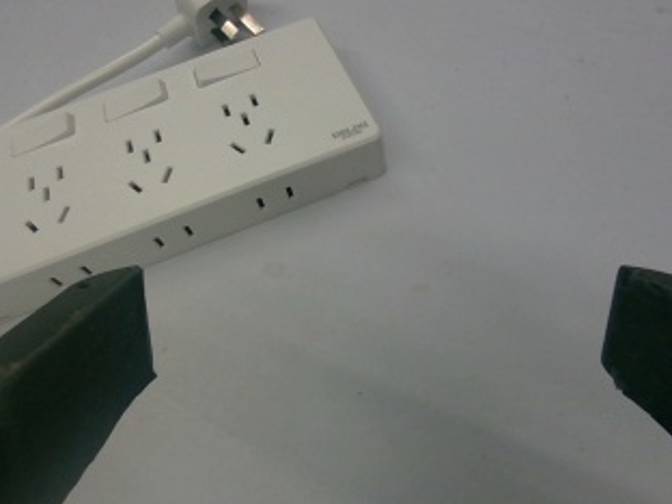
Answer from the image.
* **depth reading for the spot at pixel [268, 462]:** 152 mm.
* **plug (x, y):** [216, 20]
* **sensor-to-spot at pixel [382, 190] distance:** 197 mm.
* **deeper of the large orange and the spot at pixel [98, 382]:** Not in this picture.
